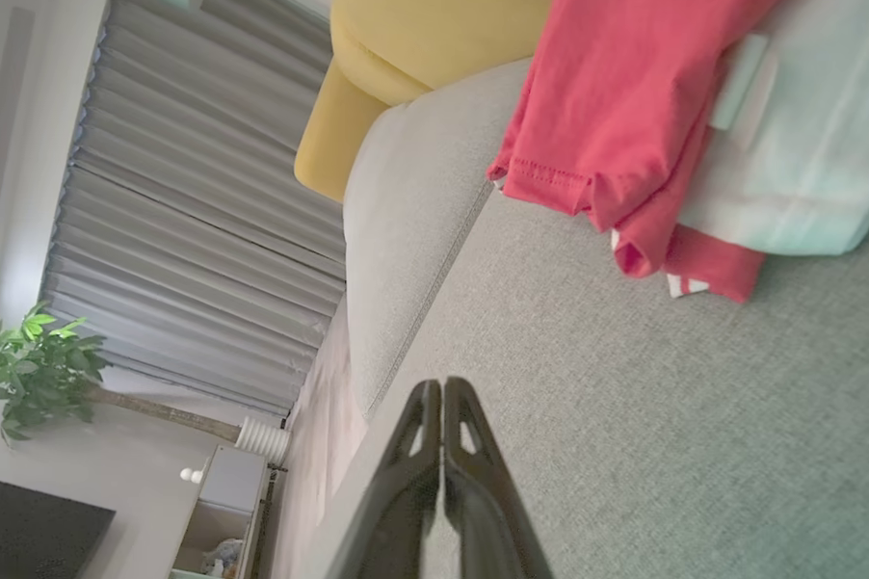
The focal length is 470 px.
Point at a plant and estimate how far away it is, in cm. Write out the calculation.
Position in the image: (39, 373)
Opposite edges: (24, 317), (54, 418)
Apparent size = sqrt((54 - 24)^2 + (418 - 317)^2) = 105 px
True size: about 68.1 cm
Distance from the camera = focal length * true size / apparent size = 470 * 68.1 / 105 = 304.8 cm
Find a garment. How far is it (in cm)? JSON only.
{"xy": [605, 134], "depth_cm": 17.8}
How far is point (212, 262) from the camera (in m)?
3.636
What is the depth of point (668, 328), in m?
0.165
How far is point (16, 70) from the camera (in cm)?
277.7
